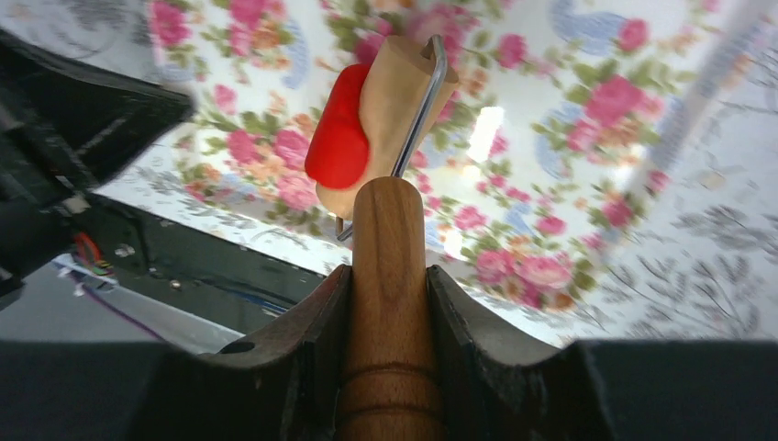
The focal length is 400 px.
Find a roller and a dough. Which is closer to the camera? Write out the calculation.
Roller: pixel (389, 304), depth: about 11.7 cm
Dough: pixel (338, 138), depth: about 19.4 cm
Compare the depths: 11.7 < 19.4
Closer to the camera: roller
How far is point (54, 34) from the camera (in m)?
0.275
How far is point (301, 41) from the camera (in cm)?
22.6
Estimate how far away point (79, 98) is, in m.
0.203
